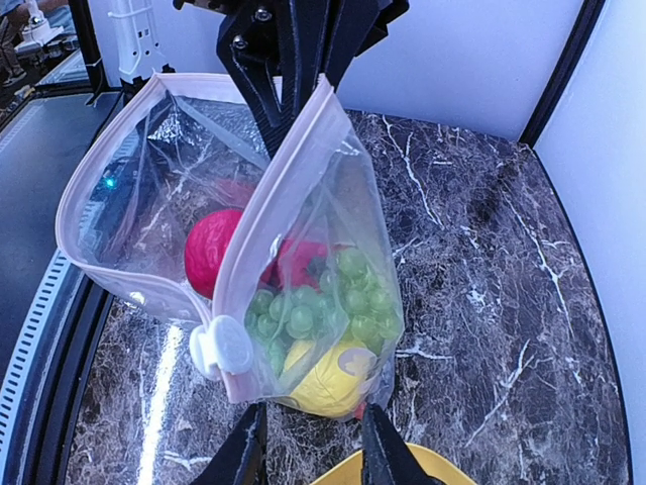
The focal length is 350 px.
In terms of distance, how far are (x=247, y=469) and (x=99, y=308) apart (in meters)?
0.393

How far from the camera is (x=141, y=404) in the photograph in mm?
307

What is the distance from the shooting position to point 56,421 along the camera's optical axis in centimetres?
27.5

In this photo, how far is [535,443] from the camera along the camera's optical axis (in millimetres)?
303

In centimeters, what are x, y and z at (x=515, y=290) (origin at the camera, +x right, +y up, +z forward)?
(28.3, -6.6, 42.7)

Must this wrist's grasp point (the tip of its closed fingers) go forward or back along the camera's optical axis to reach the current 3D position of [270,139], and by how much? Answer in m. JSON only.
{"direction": "forward", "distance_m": 0.034}

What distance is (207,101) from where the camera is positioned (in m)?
0.169

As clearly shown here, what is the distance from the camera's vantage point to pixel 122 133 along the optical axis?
0.572 feet

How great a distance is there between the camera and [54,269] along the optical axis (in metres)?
0.384

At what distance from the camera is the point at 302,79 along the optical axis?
4.38 inches

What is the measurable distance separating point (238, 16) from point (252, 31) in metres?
0.012

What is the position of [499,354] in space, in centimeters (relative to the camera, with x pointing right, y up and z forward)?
(22.9, -13.7, 37.1)

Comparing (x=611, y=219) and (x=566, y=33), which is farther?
(x=566, y=33)

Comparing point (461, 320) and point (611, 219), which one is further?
point (611, 219)

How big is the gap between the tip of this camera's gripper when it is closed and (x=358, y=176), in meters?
0.081

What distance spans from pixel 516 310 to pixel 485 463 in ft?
0.682

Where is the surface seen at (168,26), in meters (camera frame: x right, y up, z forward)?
(-0.301, 0.447, 0.576)

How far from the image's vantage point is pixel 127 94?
417 millimetres

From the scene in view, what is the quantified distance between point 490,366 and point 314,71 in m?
0.388

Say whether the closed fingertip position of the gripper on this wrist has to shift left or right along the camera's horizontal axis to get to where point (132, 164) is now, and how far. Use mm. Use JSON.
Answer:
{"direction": "left", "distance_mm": 109}

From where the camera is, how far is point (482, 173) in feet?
1.877

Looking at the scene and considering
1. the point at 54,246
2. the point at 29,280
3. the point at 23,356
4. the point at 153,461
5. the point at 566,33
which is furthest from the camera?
the point at 566,33

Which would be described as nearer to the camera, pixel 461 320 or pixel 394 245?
pixel 461 320

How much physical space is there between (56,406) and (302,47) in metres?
0.421

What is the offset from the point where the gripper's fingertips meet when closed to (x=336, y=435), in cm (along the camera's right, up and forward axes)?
(2.3, -14.1, 21.6)

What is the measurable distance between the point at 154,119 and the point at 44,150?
56.9 cm

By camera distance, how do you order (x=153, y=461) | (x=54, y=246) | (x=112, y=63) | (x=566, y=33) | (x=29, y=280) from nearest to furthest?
(x=153, y=461) < (x=29, y=280) < (x=54, y=246) < (x=566, y=33) < (x=112, y=63)
